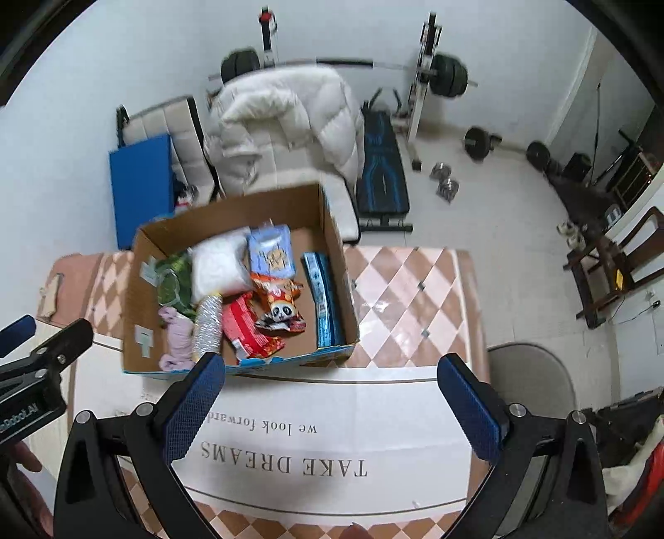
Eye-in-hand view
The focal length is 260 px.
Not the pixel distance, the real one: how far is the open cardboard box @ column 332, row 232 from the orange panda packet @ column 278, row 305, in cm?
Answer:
about 12.3 centimeters
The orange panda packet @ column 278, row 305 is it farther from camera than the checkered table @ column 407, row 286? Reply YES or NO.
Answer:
NO
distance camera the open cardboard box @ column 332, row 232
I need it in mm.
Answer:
about 350 millimeters
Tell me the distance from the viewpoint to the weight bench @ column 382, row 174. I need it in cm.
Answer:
about 130.6 centimeters
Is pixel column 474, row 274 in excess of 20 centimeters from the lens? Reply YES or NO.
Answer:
YES
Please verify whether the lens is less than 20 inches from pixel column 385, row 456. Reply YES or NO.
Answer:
YES
